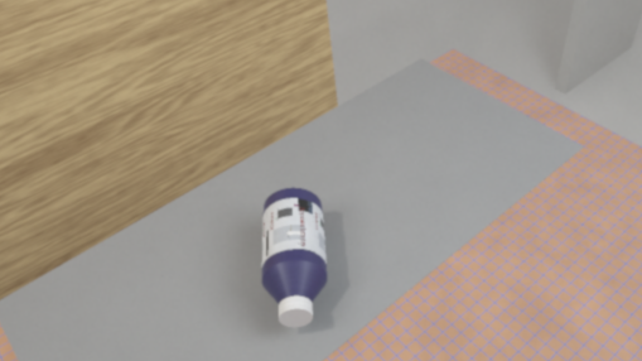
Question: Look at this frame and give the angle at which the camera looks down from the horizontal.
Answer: 44°

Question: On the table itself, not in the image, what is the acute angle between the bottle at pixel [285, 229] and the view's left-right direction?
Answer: 87°

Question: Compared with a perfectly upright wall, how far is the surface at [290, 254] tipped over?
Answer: 88°

